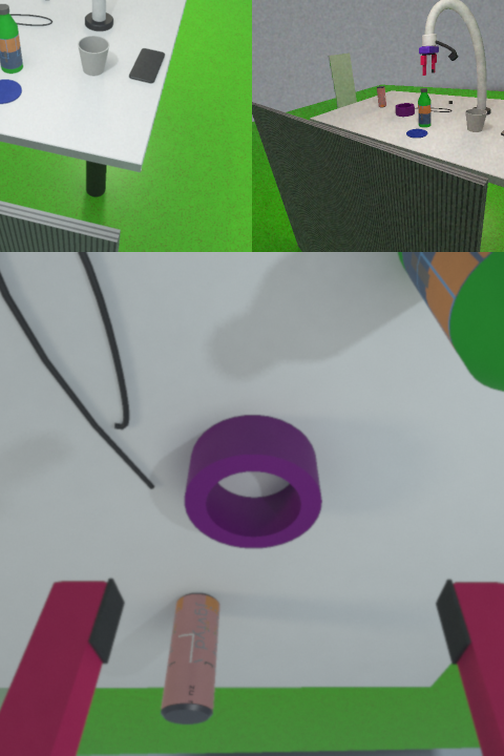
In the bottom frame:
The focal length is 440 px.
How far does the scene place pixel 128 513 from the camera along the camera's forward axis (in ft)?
1.42

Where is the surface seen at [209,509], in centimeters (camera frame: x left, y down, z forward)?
(3.4, 0.5, 36.7)

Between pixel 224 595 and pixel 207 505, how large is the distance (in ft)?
0.69

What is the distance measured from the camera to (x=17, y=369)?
32.4cm

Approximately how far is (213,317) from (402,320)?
0.13m

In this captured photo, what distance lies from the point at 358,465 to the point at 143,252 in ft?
0.75

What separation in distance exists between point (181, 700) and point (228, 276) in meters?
0.38

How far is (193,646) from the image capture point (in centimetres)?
48.4

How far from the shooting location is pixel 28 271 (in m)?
0.28

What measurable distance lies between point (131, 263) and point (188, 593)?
365 millimetres

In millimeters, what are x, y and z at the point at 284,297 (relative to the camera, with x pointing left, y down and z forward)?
(-21, -132, 282)

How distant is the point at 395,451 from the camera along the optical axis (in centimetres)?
37.2

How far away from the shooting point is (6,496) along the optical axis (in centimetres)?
41.7

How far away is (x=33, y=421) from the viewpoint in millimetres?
356

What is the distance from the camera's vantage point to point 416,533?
17.77 inches

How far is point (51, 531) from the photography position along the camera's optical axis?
1.488 feet

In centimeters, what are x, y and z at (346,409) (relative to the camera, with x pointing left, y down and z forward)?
(-7.5, -7.4, 34.2)
